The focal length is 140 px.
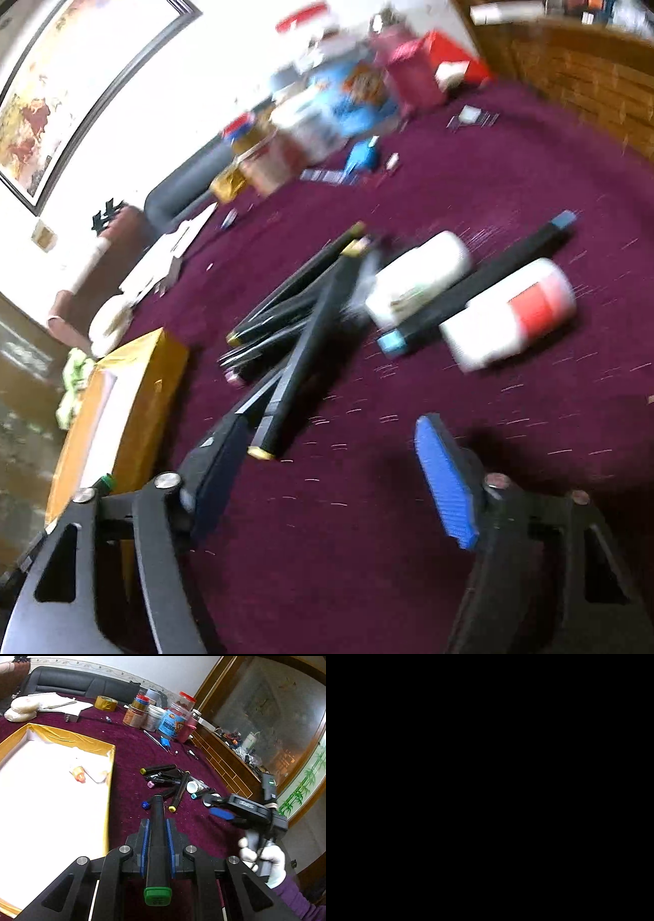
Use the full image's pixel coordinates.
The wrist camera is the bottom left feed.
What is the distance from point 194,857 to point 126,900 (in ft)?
0.419

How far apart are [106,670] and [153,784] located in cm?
168.8

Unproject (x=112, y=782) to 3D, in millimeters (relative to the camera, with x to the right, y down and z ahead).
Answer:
(-98, -12, 260)

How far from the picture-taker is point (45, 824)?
5.20 inches

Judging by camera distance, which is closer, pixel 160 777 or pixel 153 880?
pixel 153 880

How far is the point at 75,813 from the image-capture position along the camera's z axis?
172mm

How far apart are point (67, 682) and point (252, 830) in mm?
1717

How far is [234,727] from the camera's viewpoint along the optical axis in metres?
1.250

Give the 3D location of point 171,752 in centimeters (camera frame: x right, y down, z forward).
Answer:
(3.2, -13.9, 52.6)

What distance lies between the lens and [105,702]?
1.647 feet

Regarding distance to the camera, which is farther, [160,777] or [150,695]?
[150,695]

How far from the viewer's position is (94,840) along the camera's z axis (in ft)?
0.536

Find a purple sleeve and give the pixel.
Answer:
[301, 900]

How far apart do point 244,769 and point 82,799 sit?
3.571ft

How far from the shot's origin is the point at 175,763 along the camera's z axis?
1.568 ft

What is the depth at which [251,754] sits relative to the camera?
104.6cm

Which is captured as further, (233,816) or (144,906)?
(233,816)

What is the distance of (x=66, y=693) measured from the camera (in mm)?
912
